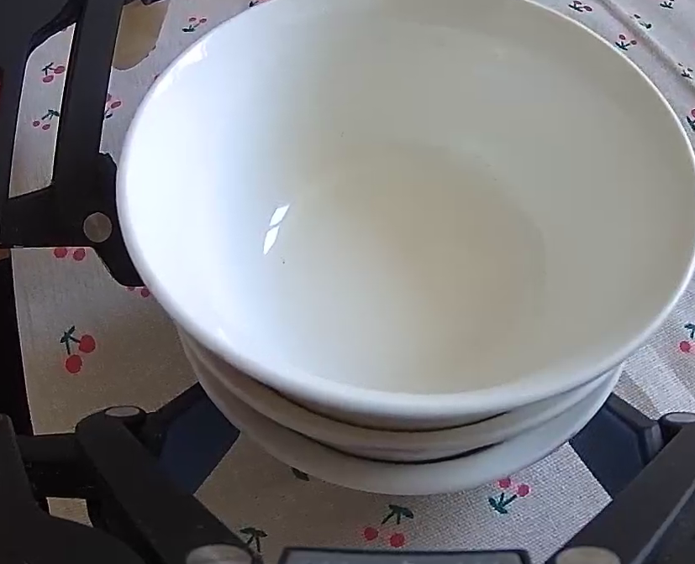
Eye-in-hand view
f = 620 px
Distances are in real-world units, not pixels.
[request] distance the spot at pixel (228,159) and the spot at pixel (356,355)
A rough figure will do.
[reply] About 49 millimeters
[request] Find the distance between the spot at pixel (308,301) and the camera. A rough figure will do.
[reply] About 134 millimeters
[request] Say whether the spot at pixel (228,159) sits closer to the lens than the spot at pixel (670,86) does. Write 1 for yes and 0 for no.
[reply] 1
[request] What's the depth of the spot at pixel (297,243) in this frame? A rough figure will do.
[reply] About 140 millimeters
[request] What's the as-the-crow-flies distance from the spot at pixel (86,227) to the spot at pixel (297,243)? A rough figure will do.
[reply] About 51 millimeters
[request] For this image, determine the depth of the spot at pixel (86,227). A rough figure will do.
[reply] About 138 millimeters
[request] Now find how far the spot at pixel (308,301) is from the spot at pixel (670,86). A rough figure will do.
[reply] About 212 millimeters
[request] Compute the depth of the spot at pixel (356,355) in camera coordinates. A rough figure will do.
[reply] About 128 millimeters
